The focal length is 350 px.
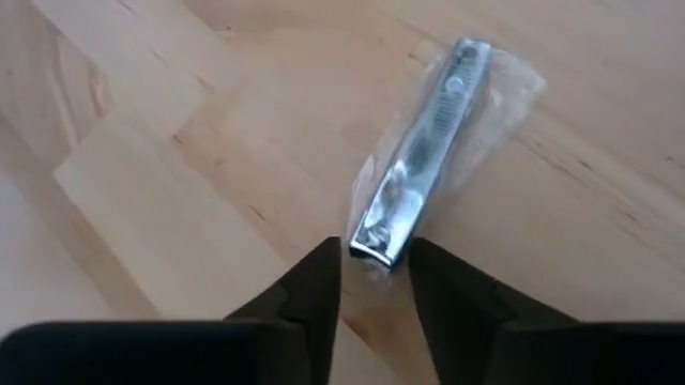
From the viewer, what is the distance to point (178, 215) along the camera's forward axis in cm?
13.1

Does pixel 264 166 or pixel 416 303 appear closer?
pixel 416 303

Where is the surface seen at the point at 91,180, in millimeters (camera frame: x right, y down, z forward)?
(-105, -6, 142)

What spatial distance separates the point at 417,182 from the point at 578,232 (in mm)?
50

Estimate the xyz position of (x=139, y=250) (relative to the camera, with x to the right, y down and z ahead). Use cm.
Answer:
(-7.8, 2.1, 13.1)

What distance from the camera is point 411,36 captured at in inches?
4.94

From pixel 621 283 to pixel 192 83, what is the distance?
16.4cm

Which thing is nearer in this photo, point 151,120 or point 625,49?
point 625,49

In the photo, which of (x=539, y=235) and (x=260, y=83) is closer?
(x=539, y=235)

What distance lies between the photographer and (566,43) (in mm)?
114

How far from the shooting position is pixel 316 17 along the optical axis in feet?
0.443

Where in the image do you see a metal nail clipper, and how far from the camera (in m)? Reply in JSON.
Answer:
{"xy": [422, 150], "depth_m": 0.110}

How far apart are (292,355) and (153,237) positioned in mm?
102

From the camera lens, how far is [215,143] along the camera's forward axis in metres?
0.133

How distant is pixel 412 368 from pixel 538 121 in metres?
0.088

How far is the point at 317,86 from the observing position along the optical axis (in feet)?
0.424

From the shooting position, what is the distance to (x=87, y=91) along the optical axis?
151 mm

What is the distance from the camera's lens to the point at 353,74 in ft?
0.417
